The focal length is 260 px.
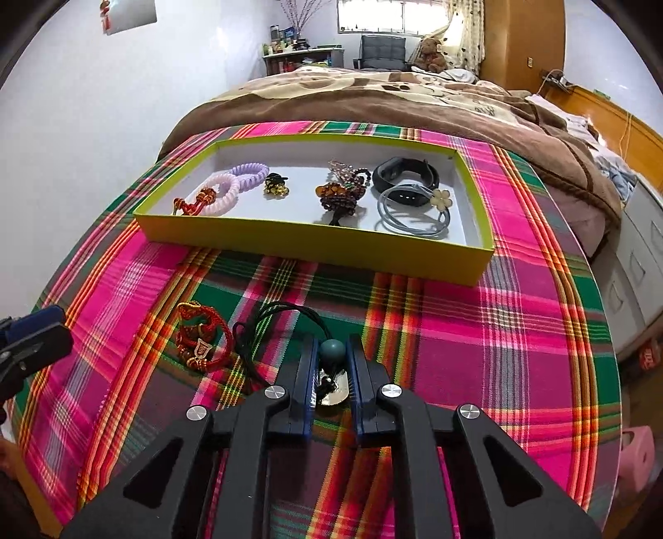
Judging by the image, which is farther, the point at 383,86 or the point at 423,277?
the point at 383,86

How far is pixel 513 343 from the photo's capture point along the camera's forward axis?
0.388 feet

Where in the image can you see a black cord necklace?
(332, 353)

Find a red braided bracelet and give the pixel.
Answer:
[201, 342]

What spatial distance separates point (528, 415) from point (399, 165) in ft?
0.730

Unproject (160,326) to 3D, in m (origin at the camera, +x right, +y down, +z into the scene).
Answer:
(-0.112, 0.032, 0.140)

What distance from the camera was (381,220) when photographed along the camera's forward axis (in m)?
0.186

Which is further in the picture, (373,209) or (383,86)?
(383,86)

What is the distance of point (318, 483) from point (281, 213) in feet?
0.610

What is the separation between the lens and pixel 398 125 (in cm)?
56.9

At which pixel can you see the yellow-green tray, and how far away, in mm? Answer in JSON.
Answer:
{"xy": [315, 245], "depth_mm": 151}

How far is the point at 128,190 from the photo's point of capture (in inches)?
10.89

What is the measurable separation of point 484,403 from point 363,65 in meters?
2.793

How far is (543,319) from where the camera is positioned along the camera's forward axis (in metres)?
0.123

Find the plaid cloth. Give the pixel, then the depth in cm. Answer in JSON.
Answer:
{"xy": [497, 332], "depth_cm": 12.4}

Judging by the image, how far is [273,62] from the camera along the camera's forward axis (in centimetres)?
189.7

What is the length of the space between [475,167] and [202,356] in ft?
1.069

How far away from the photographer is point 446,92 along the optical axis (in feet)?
2.518

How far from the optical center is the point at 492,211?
0.641ft

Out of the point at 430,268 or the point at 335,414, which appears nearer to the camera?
the point at 335,414

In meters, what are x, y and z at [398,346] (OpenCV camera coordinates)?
(0.036, 0.035, 0.126)
